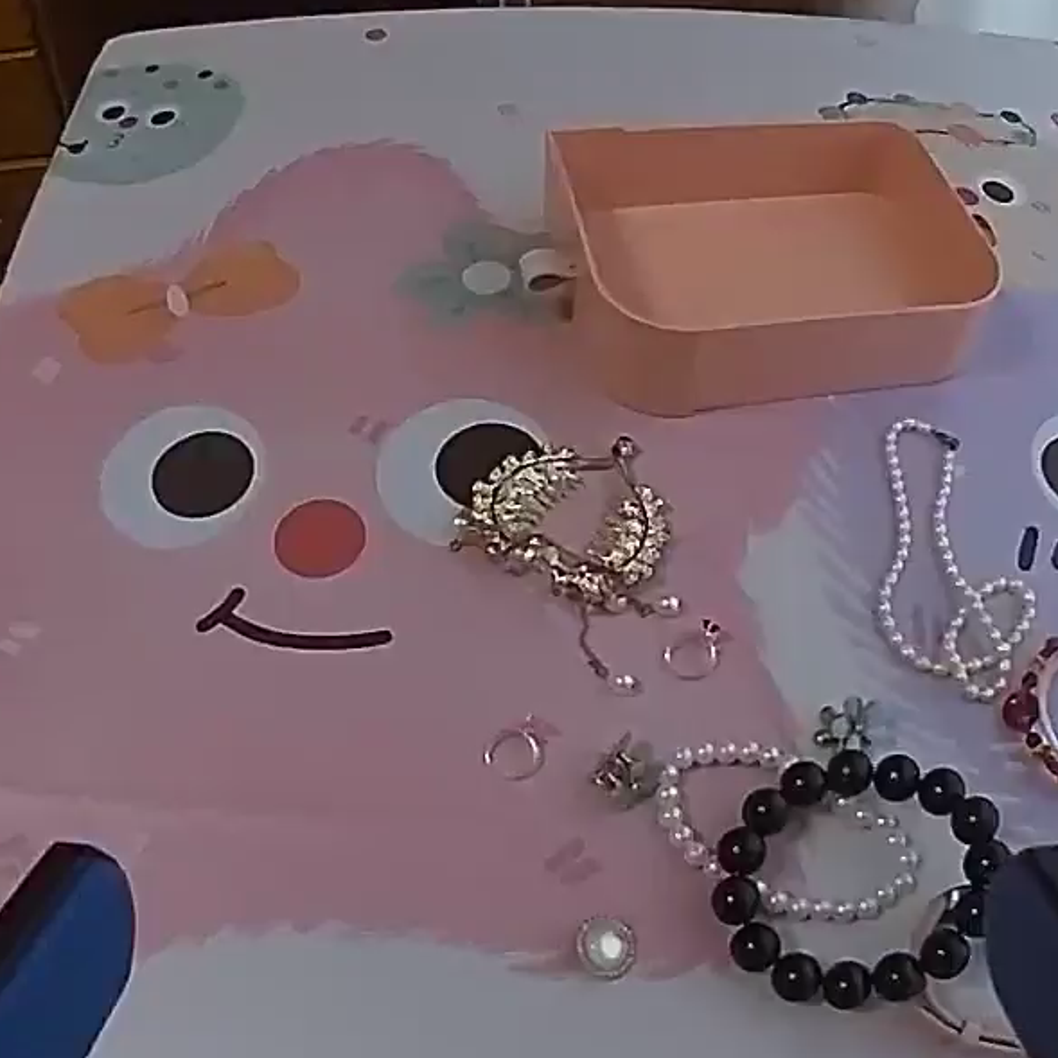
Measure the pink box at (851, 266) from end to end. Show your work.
Physical span ≈ 18.4 cm
Edge pixels: (582, 274), (997, 262)
Span in pixels = √((997 − 582)² + (274 − 262)²) = 415 px
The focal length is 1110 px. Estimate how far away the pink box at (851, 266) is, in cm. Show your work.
Depth = focal length × physical span / span in pixels = 1110 × 18.4 / 415 = 49.2 cm
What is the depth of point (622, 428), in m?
0.435
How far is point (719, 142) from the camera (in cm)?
48.2
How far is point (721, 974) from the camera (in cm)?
31.7
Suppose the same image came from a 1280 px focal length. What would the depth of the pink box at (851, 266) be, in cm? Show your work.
Depth = focal length × physical span / span in pixels = 1280 × 18.4 / 415 = 56.8 cm
